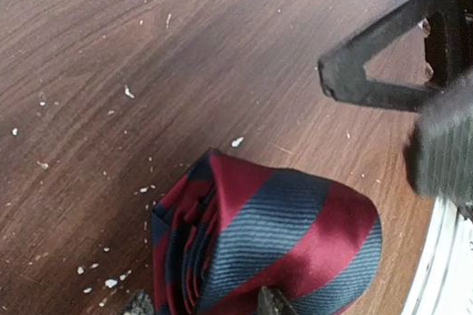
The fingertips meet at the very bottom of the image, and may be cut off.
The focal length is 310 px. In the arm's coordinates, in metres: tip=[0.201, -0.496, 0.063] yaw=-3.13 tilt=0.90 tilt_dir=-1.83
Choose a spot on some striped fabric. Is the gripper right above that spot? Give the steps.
Striped fabric: at (241, 227)
Where the gripper would land: (206, 301)
Gap right in the image ≈ 0.003 m
Gap up in the image ≈ 0.023 m
Image right, in the arm's axes = (cos(yaw), sin(yaw)) = (cos(-3.13), sin(-3.13)) = (-1.000, -0.012)
Image up, in the arm's axes = (-sin(yaw), cos(yaw)) = (0.012, -1.000)
Move = gap right × image right + gap up × image up = 0.003 × (-1.000, -0.012) + 0.023 × (0.012, -1.000) = (-0.003, -0.023) m
Target = tip + move = (0.201, -0.496) + (-0.003, -0.023) = (0.198, -0.519) m
Length of the move = √((-0.003)² + (-0.023)²) = 0.023 m
Lined up (within 0.02 m)? 0.023 ≥ 0.02, so no
